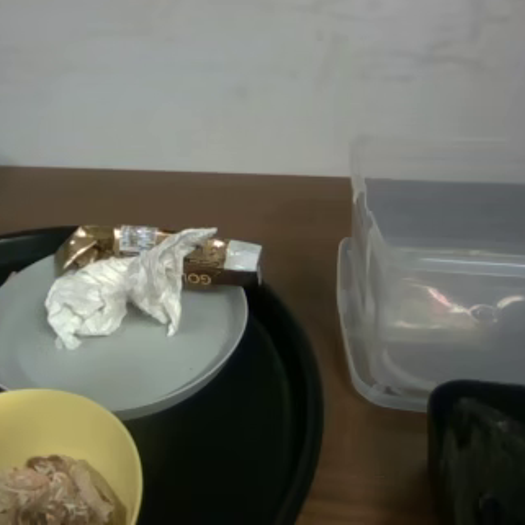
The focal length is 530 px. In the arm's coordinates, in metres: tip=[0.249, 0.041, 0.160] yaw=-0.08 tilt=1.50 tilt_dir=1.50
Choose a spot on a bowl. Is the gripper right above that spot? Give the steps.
Bowl: pixel (15, 426)
Where the gripper would land: below the image
Error right in the image ≈ -0.095 m
Error up in the image ≈ 0.121 m
Image right, in the arm's axes = (cos(yaw), sin(yaw)) = (cos(-0.08), sin(-0.08)) = (0.997, -0.080)
Image up, in the arm's axes = (-sin(yaw), cos(yaw)) = (0.080, 0.997)
Move = error right × image right + error up × image up = -0.095 × (0.997, -0.080) + 0.121 × (0.080, 0.997) = (-0.085, 0.128) m
Target = tip + move = (0.249, 0.041) + (-0.085, 0.128) = (0.164, 0.169) m
Length of the move = √((-0.085)² + 0.128²) = 0.154 m
Lined up (within 0.02 m)? 0.154 ≥ 0.02, so no
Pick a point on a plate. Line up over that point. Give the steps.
Plate: pixel (134, 370)
Where the gripper would land: below the image
Error right in the image ≈ -0.043 m
Error up in the image ≈ 0.190 m
Image right, in the arm's axes = (cos(yaw), sin(yaw)) = (cos(-0.08), sin(-0.08)) = (0.997, -0.080)
Image up, in the arm's axes = (-sin(yaw), cos(yaw)) = (0.080, 0.997)
Move = error right × image right + error up × image up = -0.043 × (0.997, -0.080) + 0.190 × (0.080, 0.997) = (-0.028, 0.193) m
Target = tip + move = (0.249, 0.041) + (-0.028, 0.193) = (0.221, 0.234) m
Length of the move = √((-0.028)² + 0.193²) = 0.195 m
Lined up to begin with (within 0.02 m)? 0.195 ≥ 0.02, so no
